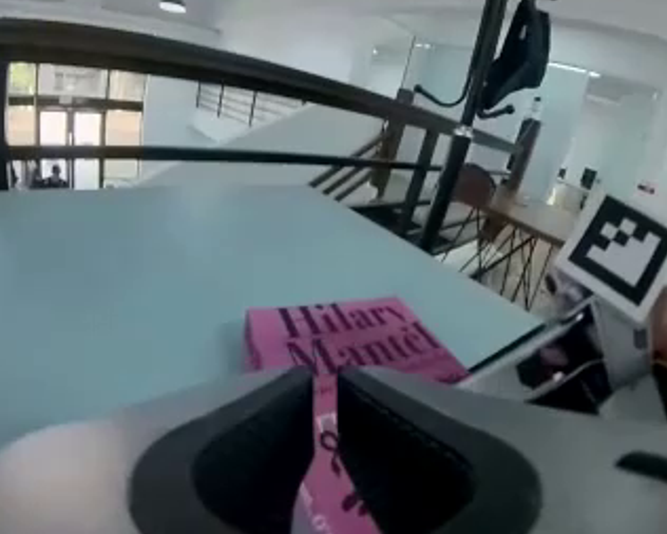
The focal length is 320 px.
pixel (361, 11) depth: 3.1 metres
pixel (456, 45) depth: 3.8 metres
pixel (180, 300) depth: 0.3 metres
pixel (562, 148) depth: 3.2 metres
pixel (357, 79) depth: 3.7 metres
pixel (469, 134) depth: 0.7 metres
